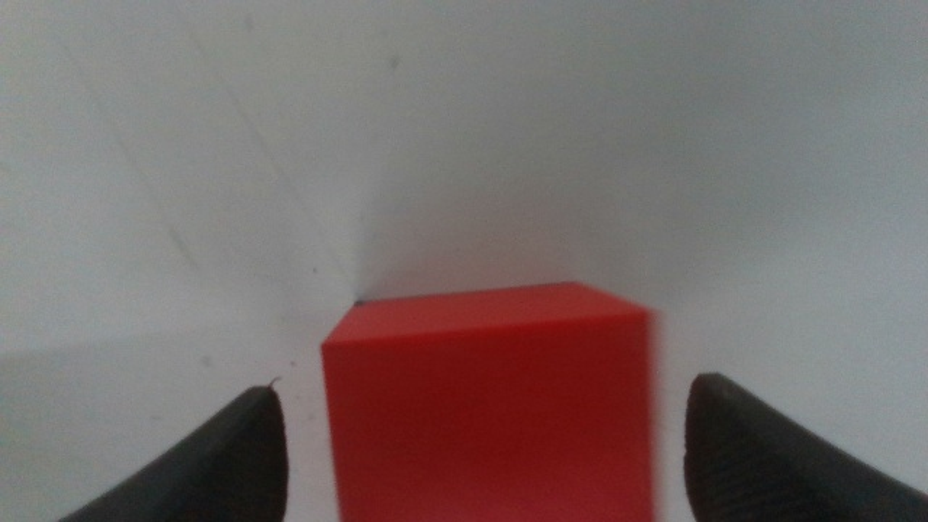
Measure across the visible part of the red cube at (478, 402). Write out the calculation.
Actual size ≈ 6.1 cm
Edge pixels: (328, 402), (653, 402)
Size in pixels = 653 − 328 = 325 px
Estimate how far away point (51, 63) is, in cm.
14.0
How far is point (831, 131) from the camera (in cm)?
15.1
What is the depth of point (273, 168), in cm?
14.5
